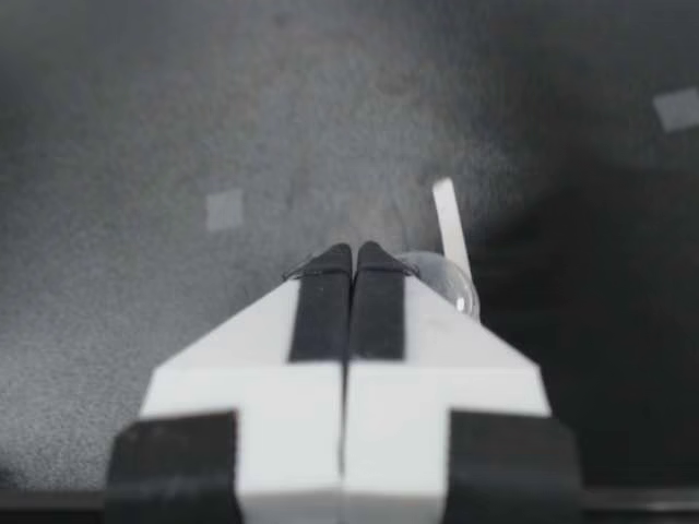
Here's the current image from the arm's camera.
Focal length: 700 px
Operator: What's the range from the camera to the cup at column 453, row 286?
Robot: Approximately 10.7 inches.
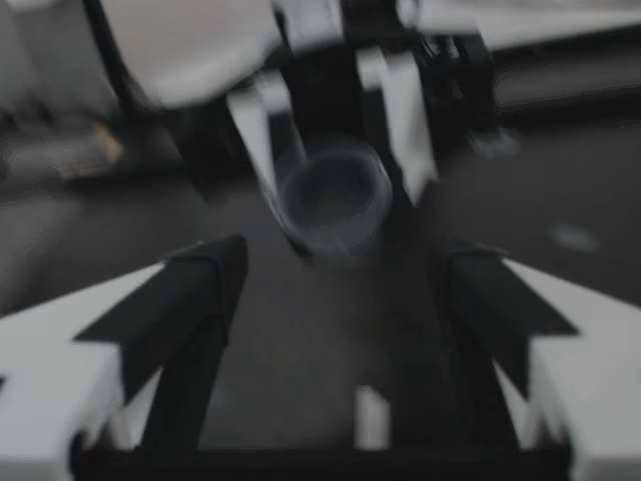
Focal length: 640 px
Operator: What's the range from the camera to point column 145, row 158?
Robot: Approximately 30.7 inches.
